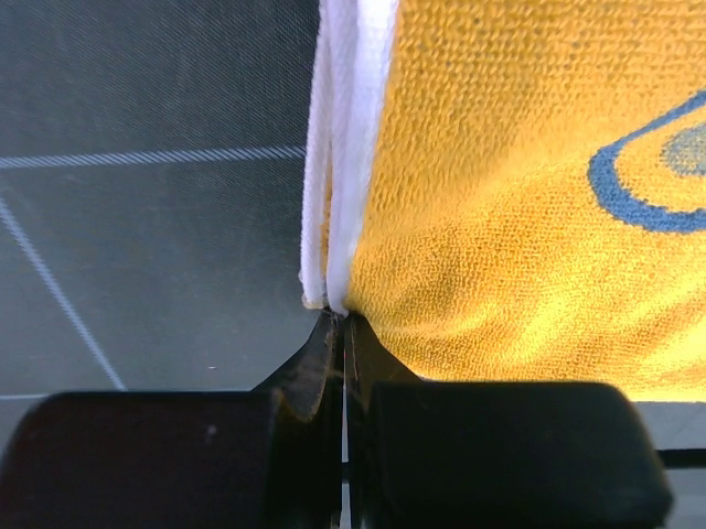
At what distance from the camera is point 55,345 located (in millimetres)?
161

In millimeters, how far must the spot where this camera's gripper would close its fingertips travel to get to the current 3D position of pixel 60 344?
108

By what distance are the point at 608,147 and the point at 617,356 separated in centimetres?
7.5

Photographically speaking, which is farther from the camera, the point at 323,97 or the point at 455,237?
the point at 455,237

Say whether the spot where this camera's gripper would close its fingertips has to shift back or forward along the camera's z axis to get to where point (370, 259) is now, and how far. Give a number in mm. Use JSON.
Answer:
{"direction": "back", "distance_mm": 26}

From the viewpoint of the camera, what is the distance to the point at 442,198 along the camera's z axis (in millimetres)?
112

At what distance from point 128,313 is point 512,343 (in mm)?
131

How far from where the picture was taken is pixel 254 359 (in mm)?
168

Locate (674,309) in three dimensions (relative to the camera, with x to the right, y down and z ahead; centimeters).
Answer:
(9.9, 1.3, 13.2)

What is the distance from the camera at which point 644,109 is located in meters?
0.098

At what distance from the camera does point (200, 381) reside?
17.8 cm

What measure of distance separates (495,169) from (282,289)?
7.6 cm

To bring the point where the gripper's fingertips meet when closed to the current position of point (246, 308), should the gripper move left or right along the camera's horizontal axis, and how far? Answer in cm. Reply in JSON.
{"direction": "left", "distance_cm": 3.4}

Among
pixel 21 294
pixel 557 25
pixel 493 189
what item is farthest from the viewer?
pixel 21 294

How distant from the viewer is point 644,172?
0.357 feet

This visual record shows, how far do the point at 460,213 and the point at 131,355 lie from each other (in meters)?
0.133

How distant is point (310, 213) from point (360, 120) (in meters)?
0.029

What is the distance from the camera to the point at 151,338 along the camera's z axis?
159 millimetres

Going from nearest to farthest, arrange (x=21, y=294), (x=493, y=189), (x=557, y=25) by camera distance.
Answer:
(x=557, y=25) → (x=493, y=189) → (x=21, y=294)

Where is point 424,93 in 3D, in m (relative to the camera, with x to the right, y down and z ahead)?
(0.016, -0.039, 0.097)

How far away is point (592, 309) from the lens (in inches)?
5.26

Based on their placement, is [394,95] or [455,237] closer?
[394,95]

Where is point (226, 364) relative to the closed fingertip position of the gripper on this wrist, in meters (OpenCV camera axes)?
(-0.047, 0.020, 0.021)

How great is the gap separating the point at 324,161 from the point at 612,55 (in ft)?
0.220

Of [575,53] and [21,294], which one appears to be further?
[21,294]

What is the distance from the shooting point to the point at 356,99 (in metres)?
0.096

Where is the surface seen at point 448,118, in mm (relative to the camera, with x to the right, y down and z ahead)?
(22, -34, 99)
